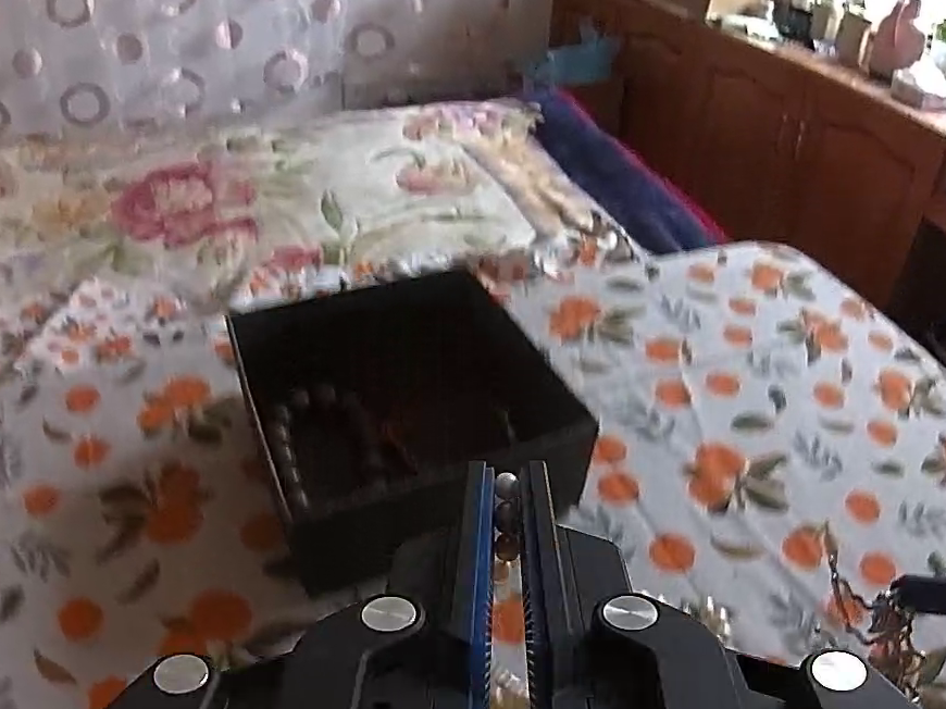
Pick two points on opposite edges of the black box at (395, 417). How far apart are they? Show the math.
Physical span ≈ 13.6 cm
Edge pixels: (266, 457), (552, 370)
Span in the image = √((552 - 266)² + (457 - 370)²) = 299 px
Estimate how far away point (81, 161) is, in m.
1.132
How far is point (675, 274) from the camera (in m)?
0.472
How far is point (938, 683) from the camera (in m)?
0.219
